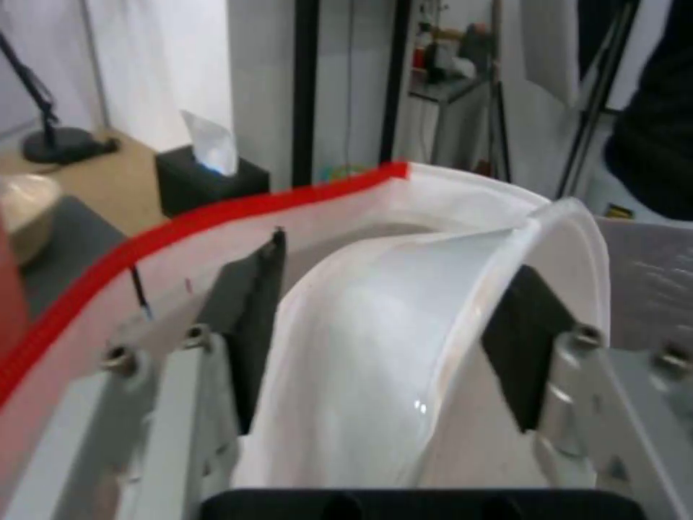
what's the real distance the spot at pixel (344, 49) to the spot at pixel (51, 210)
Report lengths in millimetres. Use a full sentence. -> The spot at pixel (51, 210) lies at a distance from the spot at pixel (344, 49) of about 741 mm.
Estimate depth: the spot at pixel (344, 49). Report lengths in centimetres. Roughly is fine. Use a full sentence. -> The distance from the camera to the spot at pixel (344, 49) is 99 cm.
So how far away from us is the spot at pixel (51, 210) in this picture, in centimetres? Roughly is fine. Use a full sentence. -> In camera coordinates, the spot at pixel (51, 210) has a depth of 58 cm.
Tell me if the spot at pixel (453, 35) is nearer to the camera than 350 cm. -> Yes.
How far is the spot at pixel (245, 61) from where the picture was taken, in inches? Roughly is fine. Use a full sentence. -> The distance between the lens and the spot at pixel (245, 61) is 30 in.
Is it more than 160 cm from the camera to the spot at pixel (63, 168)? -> No.
